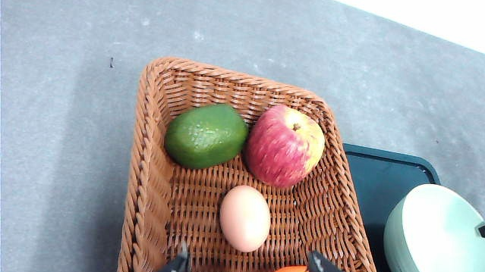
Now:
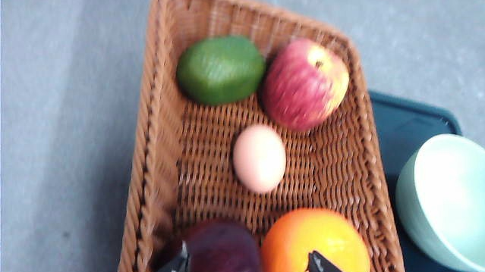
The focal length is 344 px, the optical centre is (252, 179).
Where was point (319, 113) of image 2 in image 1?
[300, 171]
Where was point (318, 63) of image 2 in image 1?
[295, 126]
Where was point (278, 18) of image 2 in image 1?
[257, 87]
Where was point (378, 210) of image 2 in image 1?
[361, 264]
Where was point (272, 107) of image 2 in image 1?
[256, 167]
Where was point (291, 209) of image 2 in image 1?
[279, 266]
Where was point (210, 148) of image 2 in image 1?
[198, 209]
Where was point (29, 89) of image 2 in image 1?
[24, 162]
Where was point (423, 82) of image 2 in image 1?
[398, 132]
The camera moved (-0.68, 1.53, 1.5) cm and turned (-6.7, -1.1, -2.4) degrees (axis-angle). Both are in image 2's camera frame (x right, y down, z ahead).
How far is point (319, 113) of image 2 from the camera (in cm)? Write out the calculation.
Match in image 1: (300, 171)
Lens distortion: small
Without the rotation = (300, 171) rotated by (6.7, 1.1, 2.4) degrees = (308, 133)
Parallax in y = 133 − 113 = 20 px
Pixels from centre = 133 − 179 = -46 px
Depth = (focal length × move down − pixels from centre × move ahead) / parallax = (344 × 1.53 − (-46) × 1.5) / 20 = (526.32 − (-69)) / 20 = 595.32 / 20 = 29.8 cm
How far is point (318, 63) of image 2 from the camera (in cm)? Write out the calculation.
Match in image 1: (295, 126)
Lens distortion: small
Without the rotation = (295, 126) rotated by (6.7, 1.1, 2.4) degrees = (306, 86)
Parallax in y = 86 − 63 = 23 px
Pixels from centre = 86 − 179 = -93 px
Depth = (focal length × move down − pixels from centre × move ahead) / parallax = (344 × 1.53 − (-93) × 1.5) / 23 = (526.32 − (-139.5)) / 23 = 665.82 / 23 = 28.9 cm
